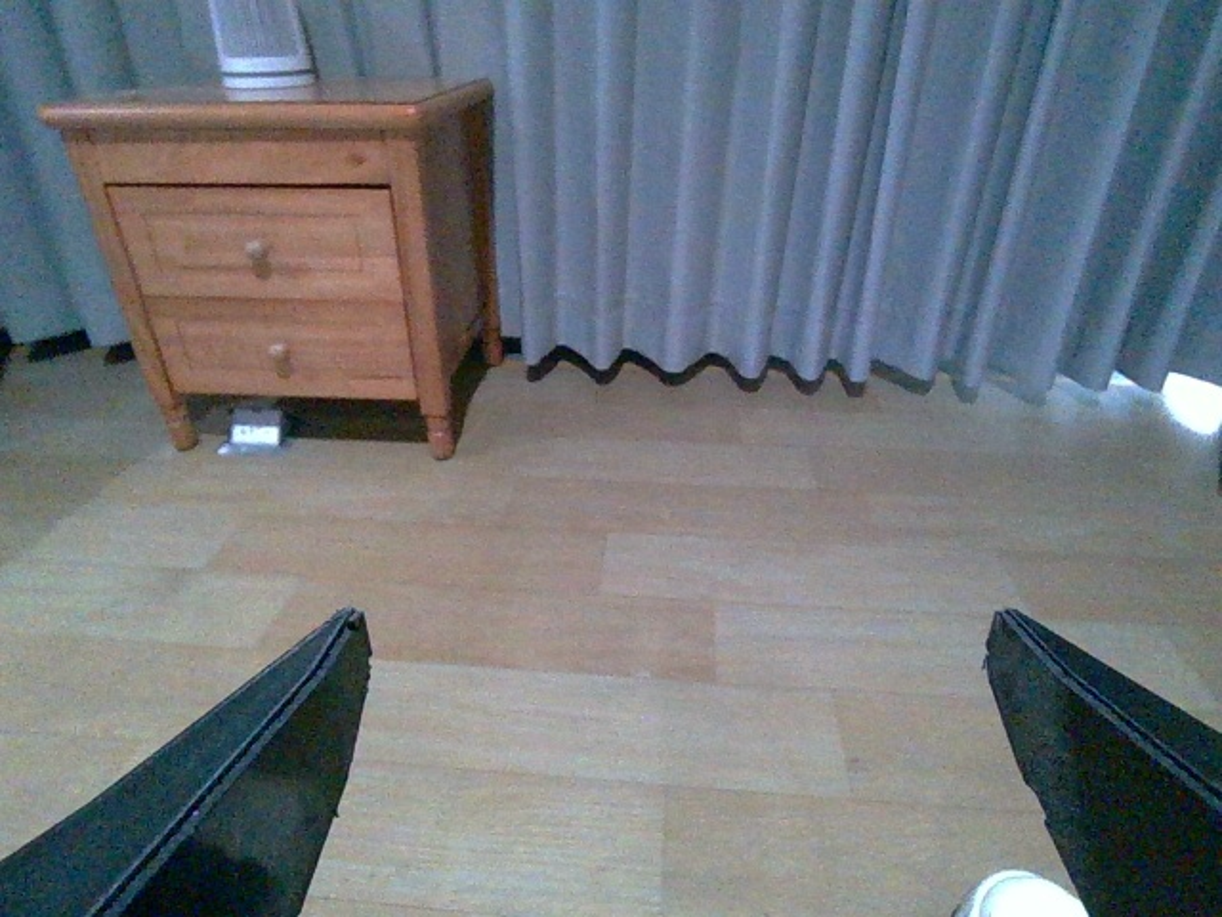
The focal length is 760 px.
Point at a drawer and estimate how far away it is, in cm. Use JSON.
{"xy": [252, 243], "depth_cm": 96.1}
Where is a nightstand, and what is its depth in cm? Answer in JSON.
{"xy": [294, 237], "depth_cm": 95.5}
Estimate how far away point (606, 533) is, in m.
1.039
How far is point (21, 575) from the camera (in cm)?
97.6
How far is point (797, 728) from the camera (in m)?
0.759
